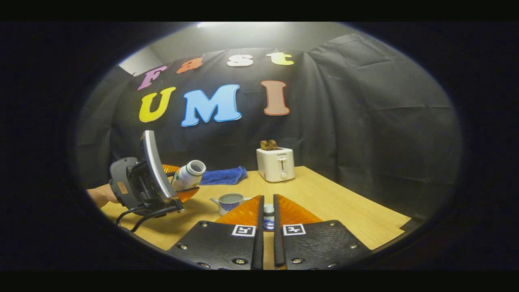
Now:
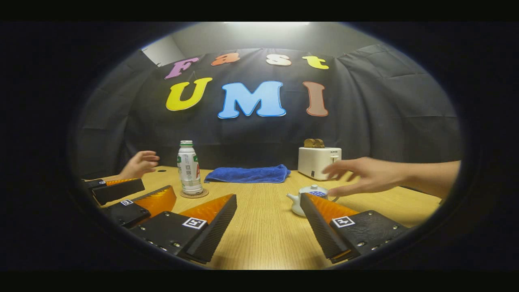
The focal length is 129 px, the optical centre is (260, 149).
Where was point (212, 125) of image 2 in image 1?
[177, 134]
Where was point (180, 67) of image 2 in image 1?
[150, 77]
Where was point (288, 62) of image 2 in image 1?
[250, 62]
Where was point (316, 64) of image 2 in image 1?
[280, 61]
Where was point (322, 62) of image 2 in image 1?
[287, 58]
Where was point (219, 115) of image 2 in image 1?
[182, 123]
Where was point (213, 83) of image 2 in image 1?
[176, 92]
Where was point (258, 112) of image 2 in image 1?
[215, 117]
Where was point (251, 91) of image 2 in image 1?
[209, 97]
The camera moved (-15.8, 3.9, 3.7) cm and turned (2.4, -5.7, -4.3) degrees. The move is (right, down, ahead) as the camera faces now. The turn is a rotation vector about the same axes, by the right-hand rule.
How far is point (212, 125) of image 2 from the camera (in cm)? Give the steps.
Same point in image 1: (177, 134)
Lens distortion: too large to triangulate
Depth by eye ≈ 68.7 cm
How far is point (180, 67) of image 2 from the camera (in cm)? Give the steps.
Same point in image 1: (150, 77)
Lens distortion: too large to triangulate
Depth by eye ≈ 73.8 cm
